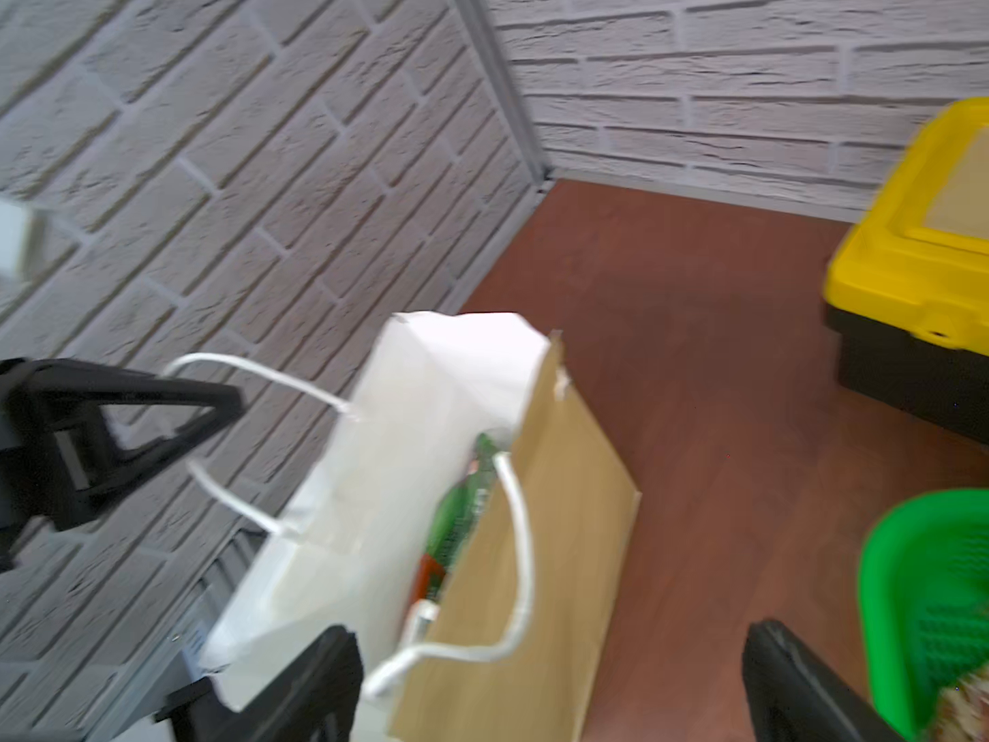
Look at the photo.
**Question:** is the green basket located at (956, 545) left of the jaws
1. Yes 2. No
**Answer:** 2. No

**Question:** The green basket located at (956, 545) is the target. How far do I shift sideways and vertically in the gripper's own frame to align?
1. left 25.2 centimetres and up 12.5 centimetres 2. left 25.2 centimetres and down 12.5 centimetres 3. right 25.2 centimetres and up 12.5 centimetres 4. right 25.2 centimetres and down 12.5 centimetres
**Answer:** 4. right 25.2 centimetres and down 12.5 centimetres

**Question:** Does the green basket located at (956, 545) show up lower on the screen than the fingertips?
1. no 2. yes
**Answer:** 1. no

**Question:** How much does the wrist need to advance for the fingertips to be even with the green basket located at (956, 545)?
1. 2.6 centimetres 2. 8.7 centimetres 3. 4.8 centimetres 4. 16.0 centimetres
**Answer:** 4. 16.0 centimetres

